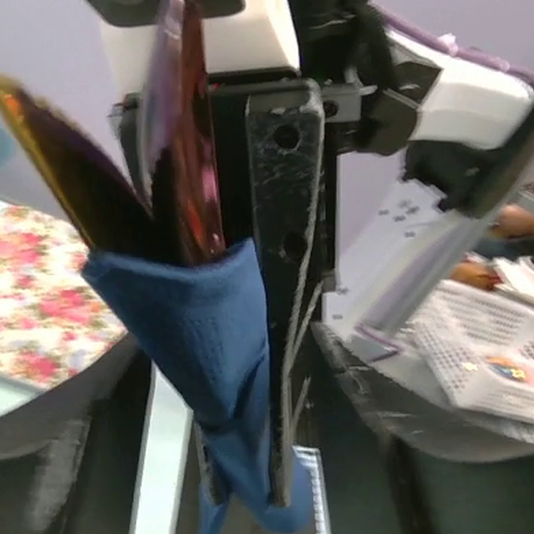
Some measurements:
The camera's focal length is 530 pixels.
How far is the blue napkin at [199, 319] from my fingertips?

The fingertips are 0.06 m from the blue napkin at [199, 319].

